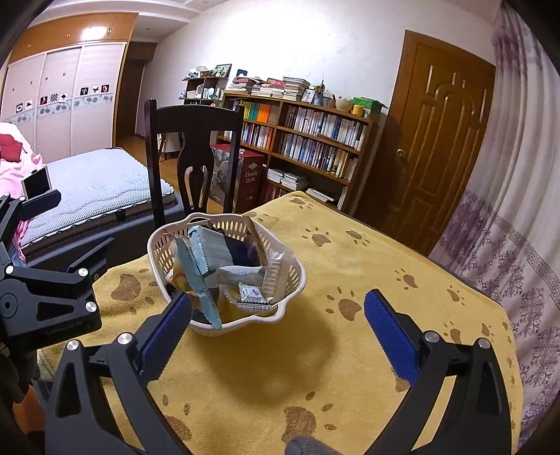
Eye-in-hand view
I want to know how far the small silver packet at x=251, y=292 is from the camera.

205 millimeters

Hey, which is nearer the camera, the spot at pixel x=178, y=273 or the bed at x=97, y=185?

the spot at pixel x=178, y=273

The brown door at x=444, y=132: less than 920 millimeters from camera?

no

Looking at this photo, would you say the light-blue packet at x=200, y=280 is nearer to the camera than the bookshelf at x=315, y=140?

yes

For this image, determine the depth of the dark wooden chair at x=188, y=140.

662 millimeters

What's the depth to the yellow paw-print cloth at x=350, y=349?

247 millimeters

Which one is farther, camera-wise: the spot at pixel x=147, y=372 or the spot at pixel x=352, y=100?

the spot at pixel x=352, y=100

